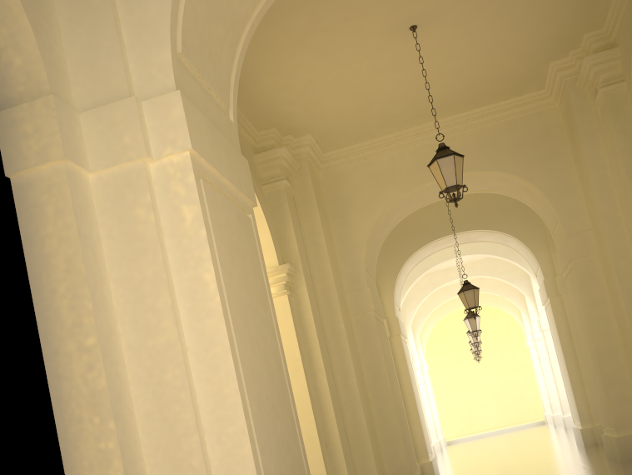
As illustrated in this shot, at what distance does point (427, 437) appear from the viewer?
1769 cm

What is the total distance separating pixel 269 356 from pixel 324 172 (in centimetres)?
864

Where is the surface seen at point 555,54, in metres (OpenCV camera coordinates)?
(3.81, -2.85, 12.08)

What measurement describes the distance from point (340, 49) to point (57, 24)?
561 centimetres

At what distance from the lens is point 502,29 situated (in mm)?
10973

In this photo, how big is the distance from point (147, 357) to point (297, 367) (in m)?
6.52

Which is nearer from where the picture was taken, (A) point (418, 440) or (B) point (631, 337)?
(B) point (631, 337)

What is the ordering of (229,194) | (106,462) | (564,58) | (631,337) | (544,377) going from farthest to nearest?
(544,377) → (564,58) → (631,337) → (229,194) → (106,462)

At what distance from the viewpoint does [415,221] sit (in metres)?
18.1

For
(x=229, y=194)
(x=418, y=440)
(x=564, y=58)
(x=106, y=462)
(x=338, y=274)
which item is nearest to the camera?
(x=106, y=462)

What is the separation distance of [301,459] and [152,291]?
192 cm

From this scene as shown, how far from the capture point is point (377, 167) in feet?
45.4

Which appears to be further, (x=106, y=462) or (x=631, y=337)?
(x=631, y=337)

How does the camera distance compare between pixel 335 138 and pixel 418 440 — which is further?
pixel 418 440

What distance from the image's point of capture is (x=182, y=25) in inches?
223

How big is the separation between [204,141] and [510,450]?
57.1ft

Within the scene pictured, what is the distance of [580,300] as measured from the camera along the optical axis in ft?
41.4

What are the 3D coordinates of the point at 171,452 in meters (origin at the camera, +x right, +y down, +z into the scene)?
(-0.95, 1.40, 4.65)

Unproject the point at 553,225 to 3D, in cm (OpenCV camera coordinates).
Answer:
(442, -22, 1367)

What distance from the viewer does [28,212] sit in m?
4.92

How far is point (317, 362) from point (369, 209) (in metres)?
3.45

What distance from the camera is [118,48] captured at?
5372mm

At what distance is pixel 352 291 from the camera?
13431mm
